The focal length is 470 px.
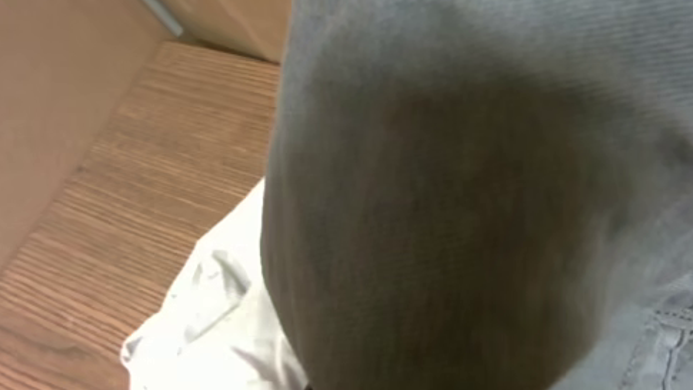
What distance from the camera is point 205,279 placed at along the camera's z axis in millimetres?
308

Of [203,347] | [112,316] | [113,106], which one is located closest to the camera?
[203,347]

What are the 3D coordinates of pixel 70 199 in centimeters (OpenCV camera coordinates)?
(-22.4, 0.3, 39.6)

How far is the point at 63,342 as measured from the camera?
0.344 meters

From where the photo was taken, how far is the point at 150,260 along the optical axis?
354 millimetres

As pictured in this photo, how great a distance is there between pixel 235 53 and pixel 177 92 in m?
0.061

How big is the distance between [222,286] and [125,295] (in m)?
0.099

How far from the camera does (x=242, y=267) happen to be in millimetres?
306

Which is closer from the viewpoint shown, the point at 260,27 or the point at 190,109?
the point at 260,27

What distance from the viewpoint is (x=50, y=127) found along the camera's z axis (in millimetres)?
382

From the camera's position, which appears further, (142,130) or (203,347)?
(142,130)

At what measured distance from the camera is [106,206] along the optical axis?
1.263ft

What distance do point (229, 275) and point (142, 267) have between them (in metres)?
0.091

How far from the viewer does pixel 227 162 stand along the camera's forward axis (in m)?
0.375

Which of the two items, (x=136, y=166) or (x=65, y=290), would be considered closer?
(x=65, y=290)

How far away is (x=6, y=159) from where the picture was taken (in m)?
0.362

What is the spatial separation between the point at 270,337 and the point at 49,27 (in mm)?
287

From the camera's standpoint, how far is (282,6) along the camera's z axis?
0.997 ft

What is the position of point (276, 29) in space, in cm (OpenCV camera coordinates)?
(-5.0, -12.0, 33.7)

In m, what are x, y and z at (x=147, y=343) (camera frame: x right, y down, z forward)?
(-0.121, 0.091, 0.297)

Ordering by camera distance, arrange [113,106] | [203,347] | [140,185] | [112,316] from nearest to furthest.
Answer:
[203,347] < [112,316] < [140,185] < [113,106]

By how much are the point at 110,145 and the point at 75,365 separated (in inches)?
6.99

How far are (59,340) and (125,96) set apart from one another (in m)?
0.209
